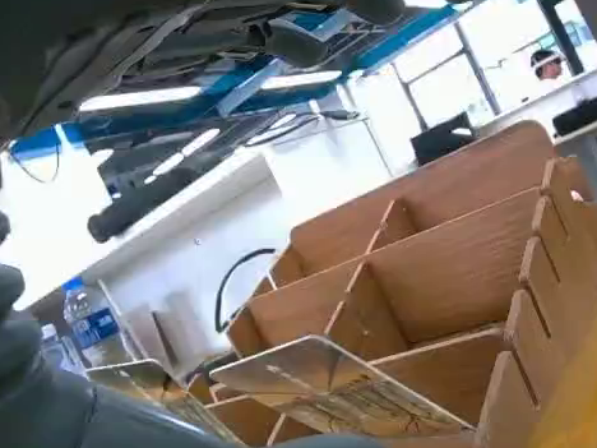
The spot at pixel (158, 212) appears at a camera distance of 78.4 cm.
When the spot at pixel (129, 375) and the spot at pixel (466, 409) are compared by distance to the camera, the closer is the spot at pixel (466, 409).
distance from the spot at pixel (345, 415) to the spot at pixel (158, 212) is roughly 65.2 cm
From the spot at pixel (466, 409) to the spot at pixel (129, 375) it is 12.7 cm.
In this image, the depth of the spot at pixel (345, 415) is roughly 16.6 cm.
